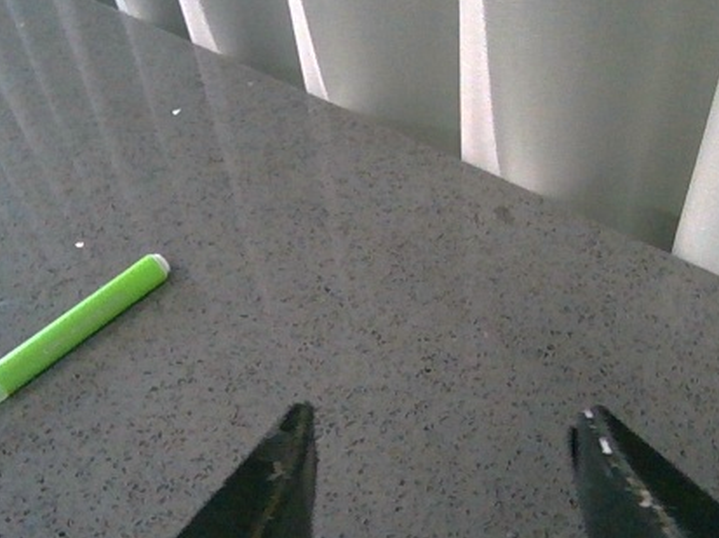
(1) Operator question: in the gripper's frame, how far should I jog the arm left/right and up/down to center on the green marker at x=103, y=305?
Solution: 14.6 centimeters to the left, then 11.9 centimeters down.
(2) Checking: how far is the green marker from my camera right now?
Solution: About 34.6 centimeters.
